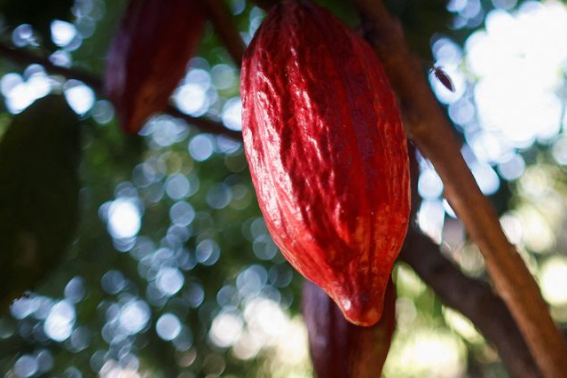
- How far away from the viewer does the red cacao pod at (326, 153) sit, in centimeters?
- Somewhere near 56.7 centimeters.
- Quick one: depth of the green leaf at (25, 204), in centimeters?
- Roughly 76.7 centimeters.
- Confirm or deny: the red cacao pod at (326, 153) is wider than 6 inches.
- No
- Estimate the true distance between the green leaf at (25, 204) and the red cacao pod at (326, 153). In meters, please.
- approx 0.292 meters
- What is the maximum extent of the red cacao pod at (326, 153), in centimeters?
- It measures roughly 18.1 centimeters.
